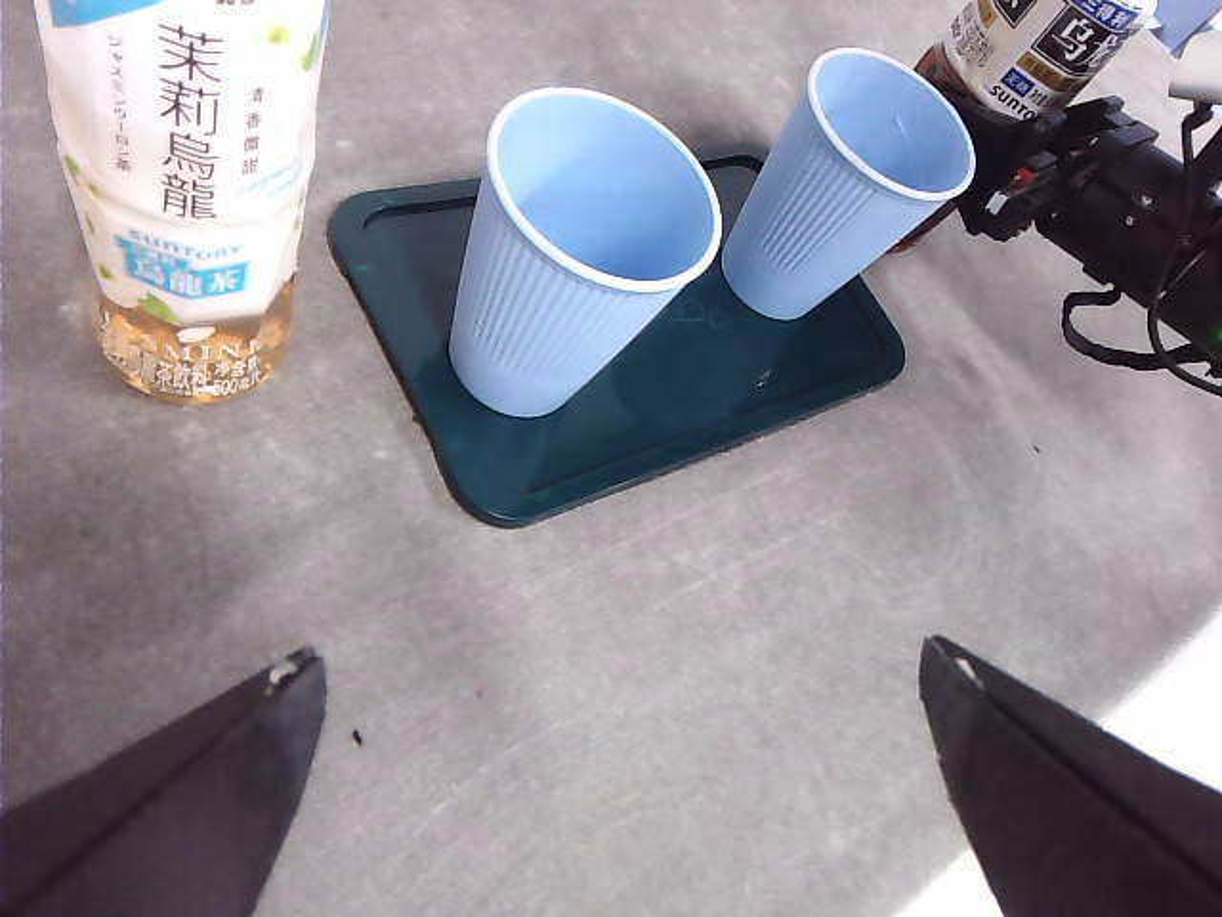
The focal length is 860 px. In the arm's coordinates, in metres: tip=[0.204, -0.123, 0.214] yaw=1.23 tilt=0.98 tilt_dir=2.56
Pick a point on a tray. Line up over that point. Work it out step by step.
Tray: at (631, 430)
Spot straight below the gripper: (423, 868)
Offset right in the picture ≈ 0.066 m
Offset up in the picture ≈ 0.177 m
Picture right, in the arm's axes = (cos(yaw), sin(yaw)) = (cos(1.23), sin(1.23)) = (0.334, 0.942)
Picture up, in the arm's axes = (-sin(yaw), cos(yaw)) = (-0.942, 0.334)
Move = offset right × picture right + offset up × picture up = 0.066 × (0.334, 0.942) + 0.177 × (-0.942, 0.334) = (-0.145, 0.121) m
Goal = tip + move = (0.204, -0.123) + (-0.145, 0.121) = (0.059, -0.002) m
Distance to move = √((-0.145)² + 0.121²) = 0.189 m
Lined up already (within 0.02 m)? 0.189 ≥ 0.02, so no
